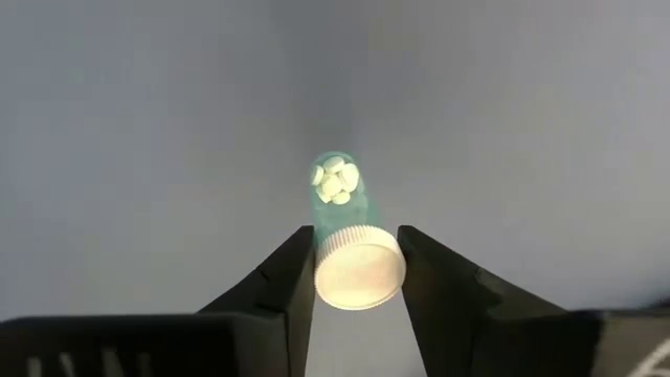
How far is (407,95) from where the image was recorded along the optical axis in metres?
0.147

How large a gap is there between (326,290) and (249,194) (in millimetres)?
87

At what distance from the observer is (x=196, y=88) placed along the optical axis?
14.5 cm

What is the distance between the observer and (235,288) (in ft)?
0.217

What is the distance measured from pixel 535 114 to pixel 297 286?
138 mm

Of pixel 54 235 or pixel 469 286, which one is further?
pixel 54 235

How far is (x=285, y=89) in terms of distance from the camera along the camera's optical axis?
145mm

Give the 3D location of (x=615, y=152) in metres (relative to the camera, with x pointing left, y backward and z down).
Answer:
(-0.134, -0.160, -0.016)

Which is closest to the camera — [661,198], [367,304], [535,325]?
[535,325]

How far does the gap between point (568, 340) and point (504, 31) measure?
13.0cm

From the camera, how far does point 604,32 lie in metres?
0.137

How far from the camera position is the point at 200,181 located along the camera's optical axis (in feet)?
0.538

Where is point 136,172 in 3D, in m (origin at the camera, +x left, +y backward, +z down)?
(0.094, -0.161, -0.007)

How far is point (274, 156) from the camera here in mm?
159

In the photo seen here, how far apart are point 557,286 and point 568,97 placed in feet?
0.368

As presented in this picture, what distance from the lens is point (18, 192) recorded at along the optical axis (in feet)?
0.541

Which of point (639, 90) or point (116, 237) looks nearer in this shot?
point (639, 90)
